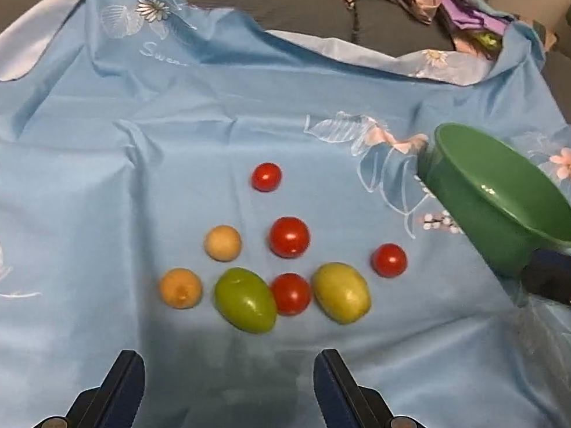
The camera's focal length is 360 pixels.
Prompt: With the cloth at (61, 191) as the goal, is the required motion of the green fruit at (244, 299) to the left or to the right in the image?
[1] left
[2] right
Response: 1

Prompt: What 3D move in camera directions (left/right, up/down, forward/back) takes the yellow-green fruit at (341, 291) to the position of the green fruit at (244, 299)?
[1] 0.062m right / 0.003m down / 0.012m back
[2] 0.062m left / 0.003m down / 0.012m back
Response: 2

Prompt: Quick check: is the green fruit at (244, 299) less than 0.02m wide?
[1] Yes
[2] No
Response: 2

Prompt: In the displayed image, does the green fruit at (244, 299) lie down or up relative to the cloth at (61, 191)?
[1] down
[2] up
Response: 1

